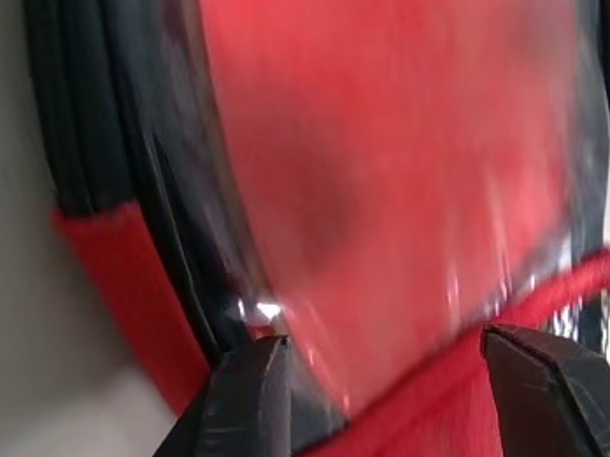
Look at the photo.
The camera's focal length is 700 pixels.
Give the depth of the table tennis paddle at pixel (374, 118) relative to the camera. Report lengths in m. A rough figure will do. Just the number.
0.12
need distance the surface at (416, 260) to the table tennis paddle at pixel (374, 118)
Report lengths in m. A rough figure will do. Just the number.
0.03
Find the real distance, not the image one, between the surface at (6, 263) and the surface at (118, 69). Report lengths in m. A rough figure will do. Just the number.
0.03
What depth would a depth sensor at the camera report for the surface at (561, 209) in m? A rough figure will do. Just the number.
0.19
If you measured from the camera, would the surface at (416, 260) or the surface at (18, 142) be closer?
surface at (18, 142)
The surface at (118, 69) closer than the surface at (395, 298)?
yes
